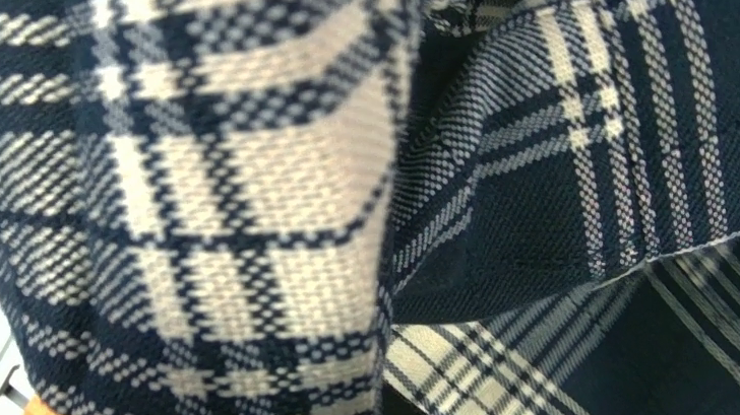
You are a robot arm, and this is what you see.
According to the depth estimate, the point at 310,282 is 7 cm from the camera.
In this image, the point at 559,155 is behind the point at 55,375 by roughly 7 cm.
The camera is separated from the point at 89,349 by 7 cm.
